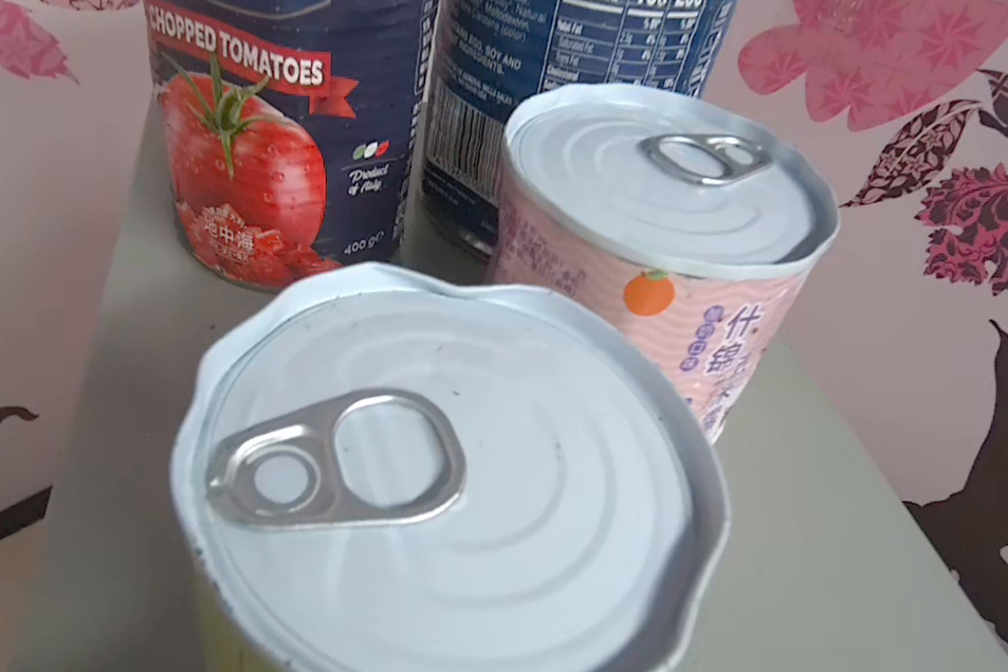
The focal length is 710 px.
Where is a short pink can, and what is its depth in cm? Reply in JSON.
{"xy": [669, 212], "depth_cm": 15.0}
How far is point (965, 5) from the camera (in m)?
0.44
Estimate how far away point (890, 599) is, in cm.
16.6
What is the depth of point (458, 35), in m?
0.20
